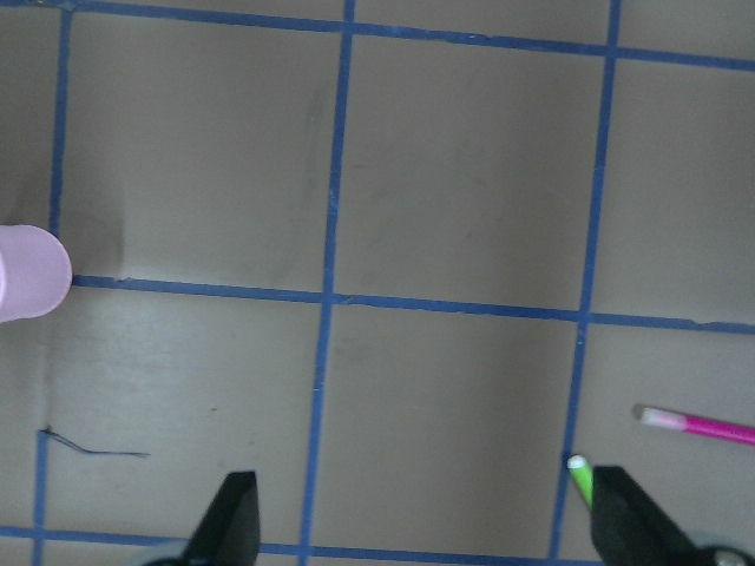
Viewed from the camera, which direction does the pink pen at x=656, y=418 move if it trades places with the cup at x=35, y=264: left or right?
left
After rotating the image 180 degrees, would the cup at x=35, y=264 be shown lower than the green pen at x=578, y=465?
yes
Would a rightward sideways sweep of the gripper, in the camera's view, be the direction that could clip the green pen at x=578, y=465?
yes
To stack the pink pen at x=656, y=418 on top of the cup at x=35, y=264, which way across the picture must the pink pen at x=656, y=418 be moved, right or left?
left
If the picture stays fixed, which way must the frame move to put the green pen at x=578, y=465 in the centre, left or right?
right
